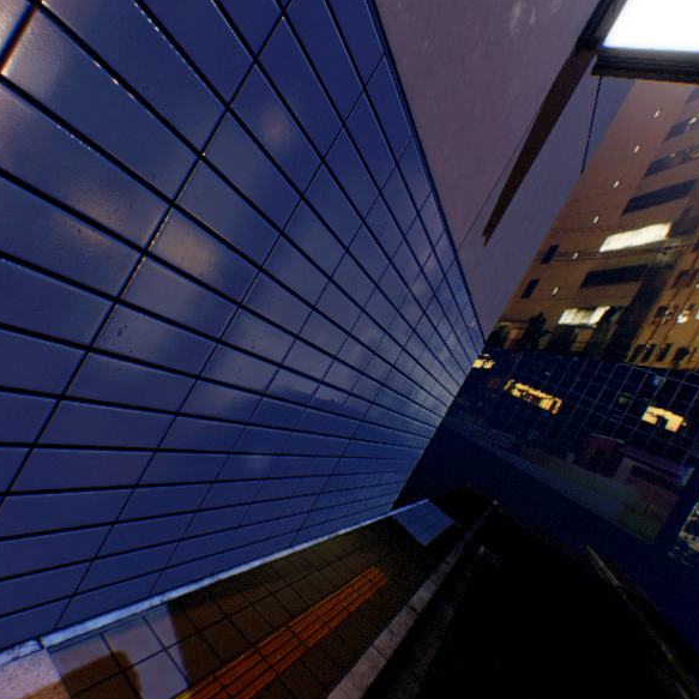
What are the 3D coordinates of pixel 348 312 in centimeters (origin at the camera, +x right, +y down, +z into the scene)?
(-1, -35, 366)

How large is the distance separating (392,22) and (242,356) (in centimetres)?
245

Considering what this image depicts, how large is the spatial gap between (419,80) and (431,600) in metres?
6.97

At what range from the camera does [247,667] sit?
9.90ft

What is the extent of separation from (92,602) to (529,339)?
33564 mm

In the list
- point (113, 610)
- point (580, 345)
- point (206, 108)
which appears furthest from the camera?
point (580, 345)

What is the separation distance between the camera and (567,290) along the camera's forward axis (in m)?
30.7

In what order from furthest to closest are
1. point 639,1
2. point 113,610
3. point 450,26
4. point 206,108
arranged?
point 639,1 > point 450,26 > point 113,610 > point 206,108

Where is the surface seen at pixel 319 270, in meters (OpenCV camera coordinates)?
(-0.24, -0.62, 3.06)

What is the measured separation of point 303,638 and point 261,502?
1.34 meters

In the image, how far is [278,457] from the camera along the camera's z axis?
3.81m

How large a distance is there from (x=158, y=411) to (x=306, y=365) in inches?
54.0

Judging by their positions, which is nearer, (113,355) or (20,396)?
(20,396)

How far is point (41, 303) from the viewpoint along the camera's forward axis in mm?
1672

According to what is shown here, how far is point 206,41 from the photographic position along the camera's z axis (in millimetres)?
1758

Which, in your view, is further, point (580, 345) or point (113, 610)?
point (580, 345)

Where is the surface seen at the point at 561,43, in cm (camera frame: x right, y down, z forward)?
(263, -378, 490)

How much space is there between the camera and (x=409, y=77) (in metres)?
2.95

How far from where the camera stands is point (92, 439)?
6.99ft

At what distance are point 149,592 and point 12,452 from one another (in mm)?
1989

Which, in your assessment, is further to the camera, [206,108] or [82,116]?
[206,108]

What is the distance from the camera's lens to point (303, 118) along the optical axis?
2.34 m

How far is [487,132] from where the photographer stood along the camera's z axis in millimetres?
4358
